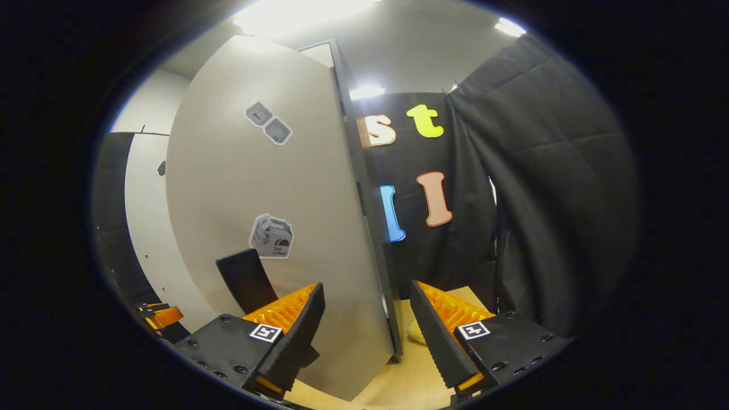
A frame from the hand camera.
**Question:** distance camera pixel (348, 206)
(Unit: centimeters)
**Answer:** 27.8

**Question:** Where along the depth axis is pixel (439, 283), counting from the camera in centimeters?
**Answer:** 95.7

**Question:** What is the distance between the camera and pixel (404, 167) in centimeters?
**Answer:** 90.7

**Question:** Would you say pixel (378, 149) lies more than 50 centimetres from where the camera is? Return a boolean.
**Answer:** true

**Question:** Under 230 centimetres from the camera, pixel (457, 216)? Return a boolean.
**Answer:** true

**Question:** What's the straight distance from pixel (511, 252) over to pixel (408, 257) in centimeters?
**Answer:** 58.2

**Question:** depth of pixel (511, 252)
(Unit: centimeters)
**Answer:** 71.1

